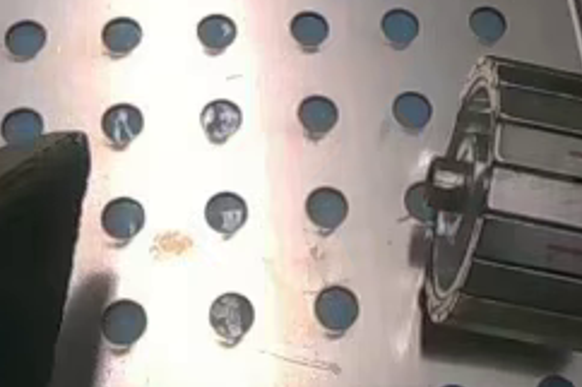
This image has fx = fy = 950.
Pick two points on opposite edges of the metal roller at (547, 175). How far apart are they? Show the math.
Actual size ~ 3.5 cm
Edges: (515, 336), (567, 75)
Size in pixels = sqrt((567 - 515)**2 + (336 - 75)**2) = 266 px
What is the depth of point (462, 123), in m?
0.138
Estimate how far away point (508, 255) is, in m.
0.114
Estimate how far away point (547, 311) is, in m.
0.118
